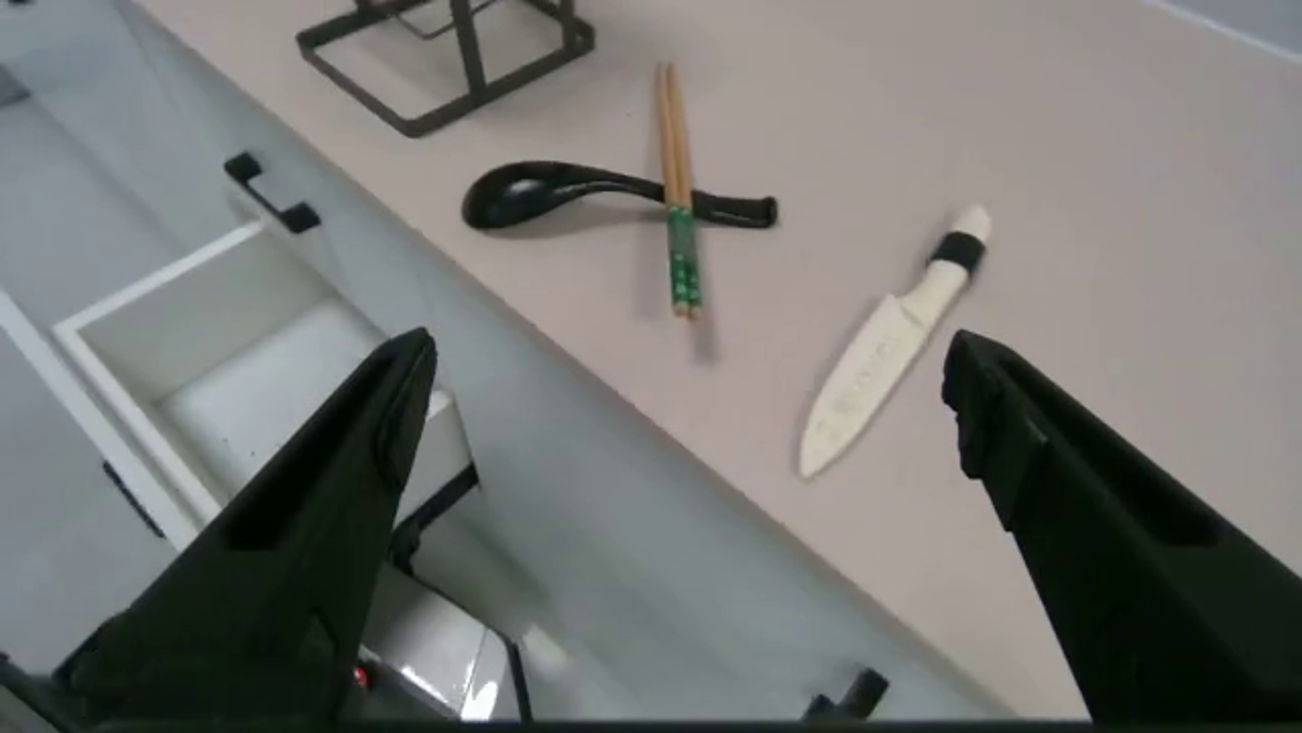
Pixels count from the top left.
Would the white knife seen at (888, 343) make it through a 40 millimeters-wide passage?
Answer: yes
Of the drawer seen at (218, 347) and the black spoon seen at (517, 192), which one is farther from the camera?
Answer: the drawer
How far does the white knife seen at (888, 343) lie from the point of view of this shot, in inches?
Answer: about 12.2 inches
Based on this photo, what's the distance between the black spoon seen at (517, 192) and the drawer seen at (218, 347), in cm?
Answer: about 59.0 centimeters
